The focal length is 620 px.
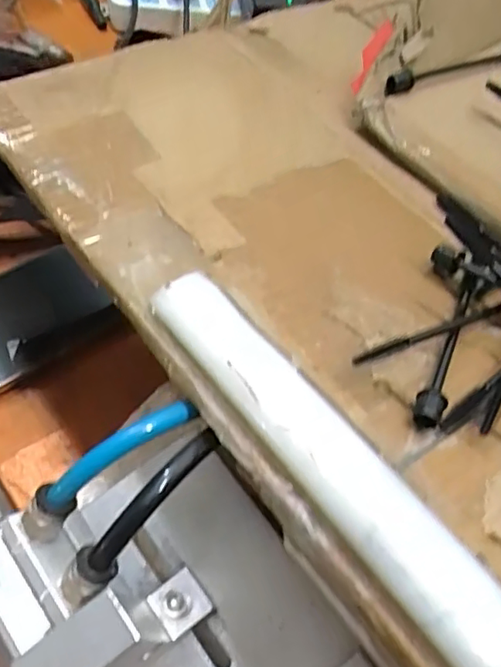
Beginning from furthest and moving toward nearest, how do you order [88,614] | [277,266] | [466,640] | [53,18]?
[53,18], [277,266], [88,614], [466,640]

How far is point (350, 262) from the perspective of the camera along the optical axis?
0.895 ft

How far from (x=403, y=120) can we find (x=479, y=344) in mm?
140

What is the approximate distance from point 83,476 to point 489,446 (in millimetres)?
143

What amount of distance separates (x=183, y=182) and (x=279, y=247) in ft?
0.193

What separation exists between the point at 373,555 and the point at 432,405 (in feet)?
0.203

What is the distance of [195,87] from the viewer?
0.338 meters

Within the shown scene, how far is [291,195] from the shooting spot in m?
0.296

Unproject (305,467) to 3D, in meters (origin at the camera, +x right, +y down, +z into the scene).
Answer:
(0.017, 0.042, 0.191)

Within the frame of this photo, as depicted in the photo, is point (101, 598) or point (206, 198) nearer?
point (101, 598)

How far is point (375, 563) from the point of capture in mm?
177

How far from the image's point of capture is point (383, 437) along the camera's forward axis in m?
0.217

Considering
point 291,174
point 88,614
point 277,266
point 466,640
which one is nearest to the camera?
point 466,640

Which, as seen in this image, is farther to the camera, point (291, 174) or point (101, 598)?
point (291, 174)

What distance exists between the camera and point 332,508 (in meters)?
0.185

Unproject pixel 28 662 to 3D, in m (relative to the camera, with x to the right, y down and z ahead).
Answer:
(-0.069, 0.103, 0.187)

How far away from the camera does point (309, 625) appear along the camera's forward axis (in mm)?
245

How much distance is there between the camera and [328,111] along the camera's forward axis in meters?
0.347

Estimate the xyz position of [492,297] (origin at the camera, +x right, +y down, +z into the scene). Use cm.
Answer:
(10.1, -1.5, 26.2)

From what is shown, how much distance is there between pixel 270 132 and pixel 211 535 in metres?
0.203

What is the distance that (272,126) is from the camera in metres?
0.328

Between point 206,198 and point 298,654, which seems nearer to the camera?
point 298,654

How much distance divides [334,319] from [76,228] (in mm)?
117
